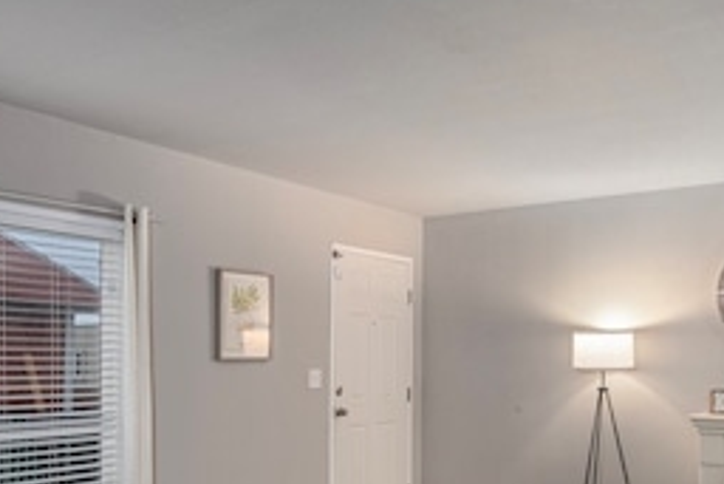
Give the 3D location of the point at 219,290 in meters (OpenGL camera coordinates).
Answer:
(-0.83, -0.30, -4.86)

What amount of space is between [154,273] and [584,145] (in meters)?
2.39

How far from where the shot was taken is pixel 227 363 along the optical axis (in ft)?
16.0

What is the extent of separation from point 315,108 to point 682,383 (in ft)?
10.1

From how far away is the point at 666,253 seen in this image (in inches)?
218

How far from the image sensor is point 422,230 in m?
6.69

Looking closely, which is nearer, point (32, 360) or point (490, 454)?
point (32, 360)

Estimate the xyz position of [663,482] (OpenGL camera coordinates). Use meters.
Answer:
(1.98, -1.59, -5.29)

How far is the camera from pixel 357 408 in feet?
19.1

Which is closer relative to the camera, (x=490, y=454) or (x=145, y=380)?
(x=145, y=380)

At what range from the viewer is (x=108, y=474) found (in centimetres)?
419

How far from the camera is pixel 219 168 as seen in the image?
499 centimetres

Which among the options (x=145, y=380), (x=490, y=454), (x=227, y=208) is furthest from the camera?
(x=490, y=454)

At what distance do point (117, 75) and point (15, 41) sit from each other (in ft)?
1.43

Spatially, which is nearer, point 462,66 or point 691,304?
point 462,66

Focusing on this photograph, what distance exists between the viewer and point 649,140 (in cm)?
440

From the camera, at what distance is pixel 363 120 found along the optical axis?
4114 millimetres

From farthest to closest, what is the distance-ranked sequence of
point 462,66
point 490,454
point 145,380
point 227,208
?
point 490,454, point 227,208, point 145,380, point 462,66

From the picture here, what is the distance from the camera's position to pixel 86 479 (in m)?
4.11

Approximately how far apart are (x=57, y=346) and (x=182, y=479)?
1.04 metres

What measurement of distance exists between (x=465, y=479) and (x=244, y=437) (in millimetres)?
2091

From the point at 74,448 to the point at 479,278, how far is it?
335 cm

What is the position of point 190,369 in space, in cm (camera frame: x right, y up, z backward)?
(-96, -73, -463)
